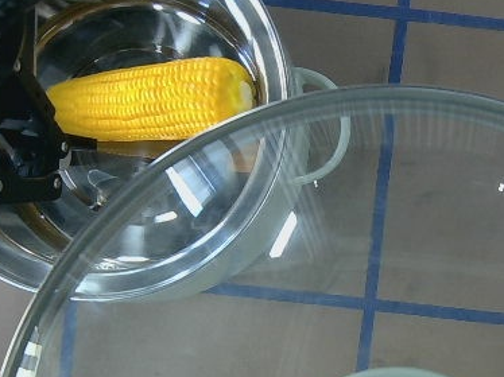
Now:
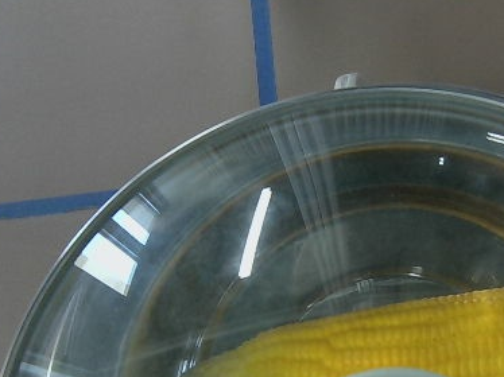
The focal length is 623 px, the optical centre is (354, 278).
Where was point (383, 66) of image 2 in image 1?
out of view
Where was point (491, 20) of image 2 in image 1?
out of view
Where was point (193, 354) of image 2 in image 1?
out of view
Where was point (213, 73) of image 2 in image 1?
out of view
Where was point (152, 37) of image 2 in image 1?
out of view
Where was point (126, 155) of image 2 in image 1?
out of view
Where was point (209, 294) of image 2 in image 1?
hidden
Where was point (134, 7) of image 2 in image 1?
out of view
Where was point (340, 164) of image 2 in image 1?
out of view
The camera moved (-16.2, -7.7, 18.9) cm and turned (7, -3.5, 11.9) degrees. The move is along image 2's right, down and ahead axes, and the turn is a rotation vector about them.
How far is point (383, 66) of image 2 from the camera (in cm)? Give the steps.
In image 1: out of view, so can't triangulate
Depth ≈ 34.6 cm
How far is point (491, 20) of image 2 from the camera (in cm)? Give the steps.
In image 1: out of view, so can't triangulate
Depth ≈ 34.4 cm
